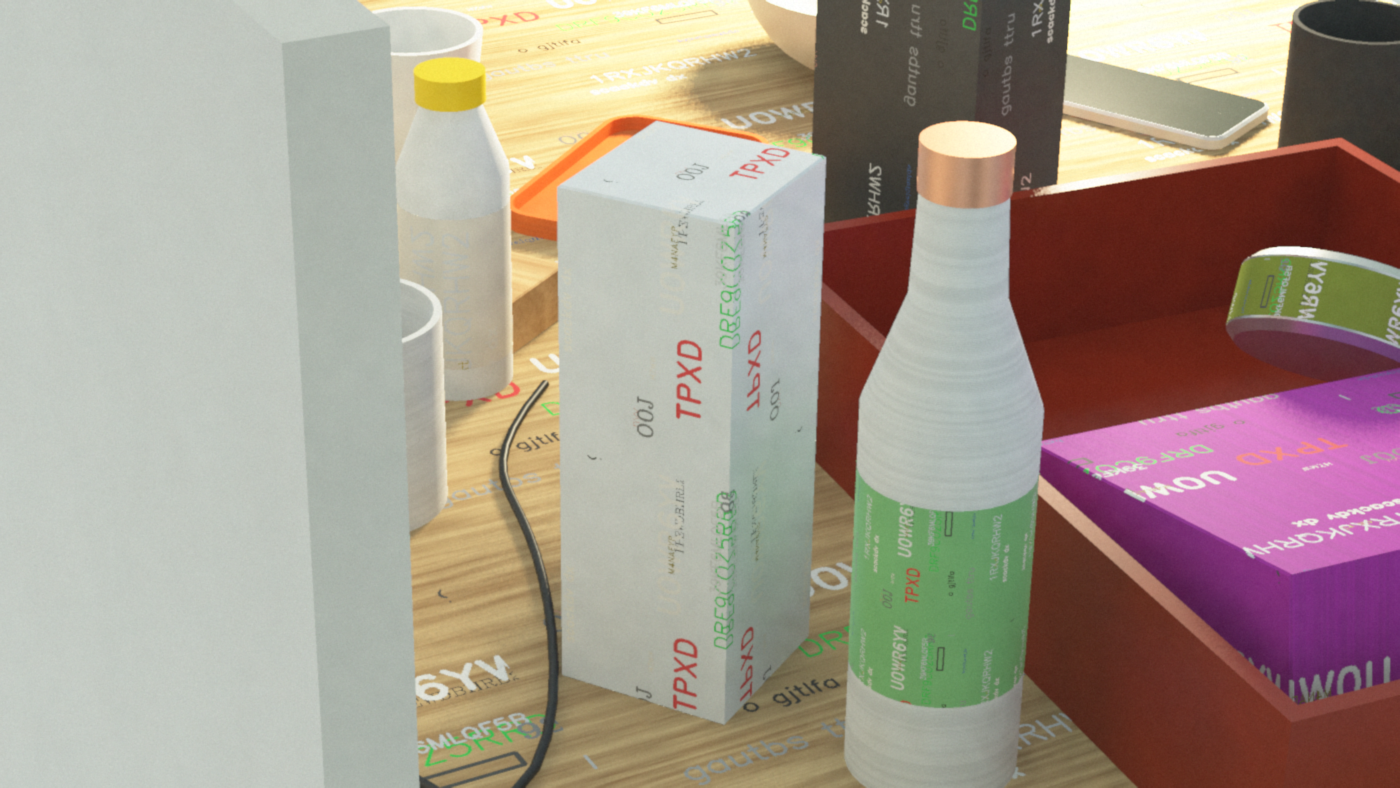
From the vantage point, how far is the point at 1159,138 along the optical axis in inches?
59.03

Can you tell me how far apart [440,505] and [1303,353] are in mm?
354

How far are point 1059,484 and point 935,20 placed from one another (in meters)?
0.30

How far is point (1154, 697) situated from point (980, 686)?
0.197 ft

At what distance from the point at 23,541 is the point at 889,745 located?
0.32 metres

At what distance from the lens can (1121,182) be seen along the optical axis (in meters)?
1.25

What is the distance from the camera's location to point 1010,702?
950 mm

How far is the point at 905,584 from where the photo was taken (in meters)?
0.92

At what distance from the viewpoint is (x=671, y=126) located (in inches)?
38.75

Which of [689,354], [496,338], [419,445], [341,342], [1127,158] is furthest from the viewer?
[1127,158]

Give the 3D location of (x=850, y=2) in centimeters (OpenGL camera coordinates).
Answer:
(6.9, 17.9, -128.9)

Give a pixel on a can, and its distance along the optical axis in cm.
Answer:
(1317,313), 110.5 cm

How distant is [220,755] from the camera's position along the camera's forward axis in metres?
0.62

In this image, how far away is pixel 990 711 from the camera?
0.94 meters

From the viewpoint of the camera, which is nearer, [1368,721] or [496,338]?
[1368,721]

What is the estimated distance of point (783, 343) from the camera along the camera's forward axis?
0.97m

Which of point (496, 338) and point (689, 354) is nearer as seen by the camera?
point (689, 354)

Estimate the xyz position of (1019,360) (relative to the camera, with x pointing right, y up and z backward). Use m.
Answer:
(0.102, 0.011, -0.900)
